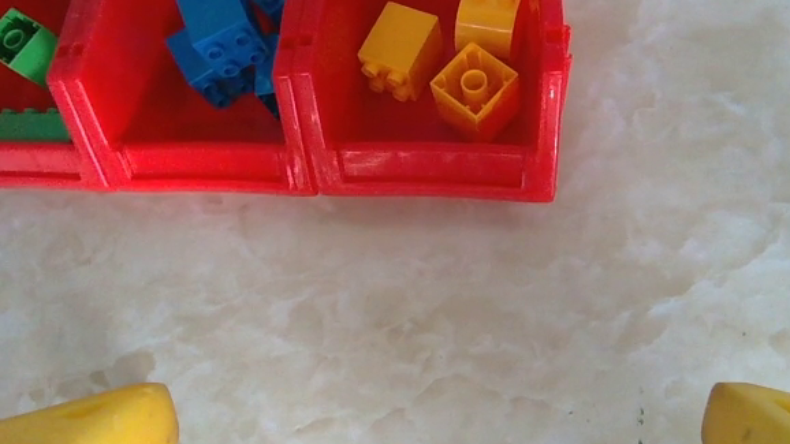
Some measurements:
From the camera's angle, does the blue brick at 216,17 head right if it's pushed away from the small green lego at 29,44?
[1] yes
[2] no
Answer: [1]
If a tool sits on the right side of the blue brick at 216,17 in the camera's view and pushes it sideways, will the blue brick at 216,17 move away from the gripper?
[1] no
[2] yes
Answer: [2]
